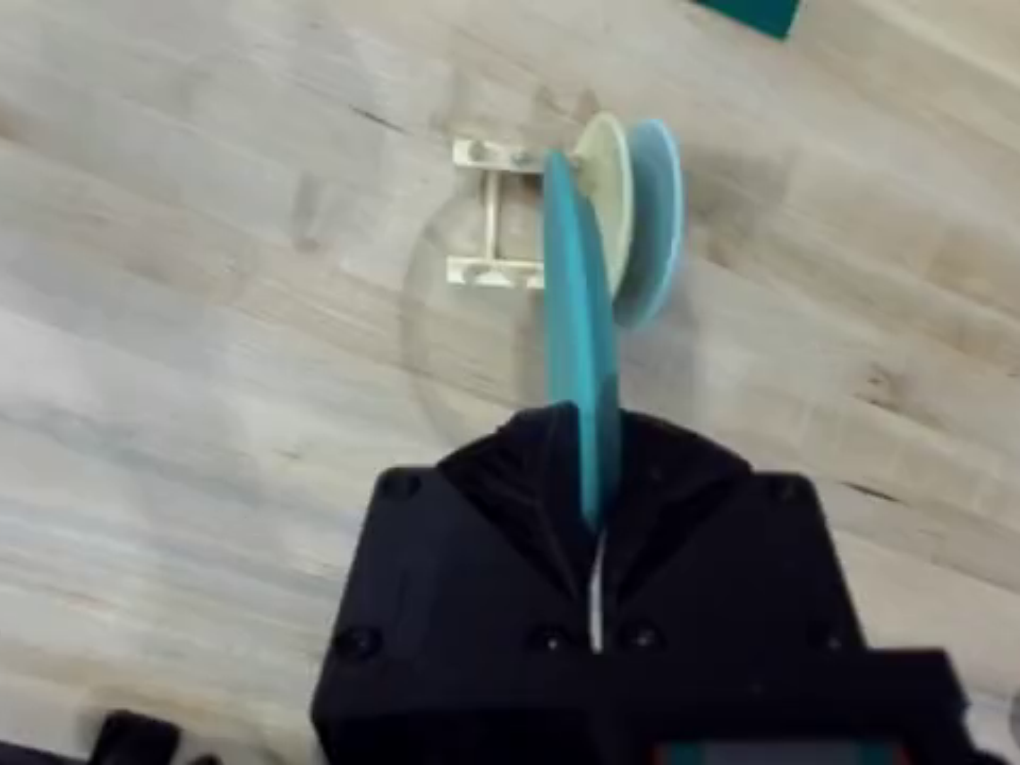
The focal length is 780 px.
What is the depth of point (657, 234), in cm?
38.6
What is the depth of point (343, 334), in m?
0.47
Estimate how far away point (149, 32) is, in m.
0.43
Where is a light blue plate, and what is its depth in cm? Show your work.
Location: (655, 160)
Endpoints: (644, 323), (660, 121)
Span in pixels = √((660 − 644)² + (323 − 121)²) = 203 px
Actual span ≈ 10.1 cm
Distance from the camera = focal length × actual span / span in pixels = 780 × 10.1 / 203 = 38.8 cm
